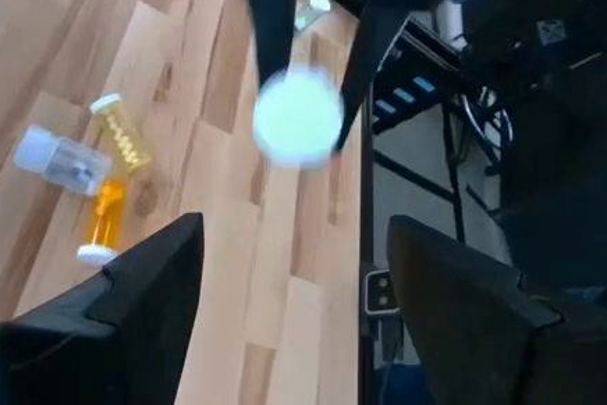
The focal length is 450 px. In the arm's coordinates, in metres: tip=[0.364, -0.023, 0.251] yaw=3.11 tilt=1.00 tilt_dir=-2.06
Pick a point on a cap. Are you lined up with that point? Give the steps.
Cap: pixel (300, 120)
Going straight down, the gripper lands at: (53, 344)
Offset right in the picture: about 0.004 m
Offset up in the picture: about 0.037 m
Picture right, in the arm's axes = (cos(yaw), sin(yaw)) = (cos(3.11), sin(3.11)) = (-1.000, 0.032)
Picture up, in the arm's axes = (-sin(yaw), cos(yaw)) = (-0.032, -1.000)
Move = offset right * picture right + offset up * picture up = 0.004 * (-1.000, 0.032) + 0.037 * (-0.032, -1.000) = (-0.005, -0.037) m
Target = tip + move = (0.364, -0.023) + (-0.005, -0.037) = (0.359, -0.060) m
Length of the move = sqrt((-0.005)^2 + (-0.037)^2) = 0.037 m
Lined up (within 0.02 m)? 0.037 >= 0.02, so no
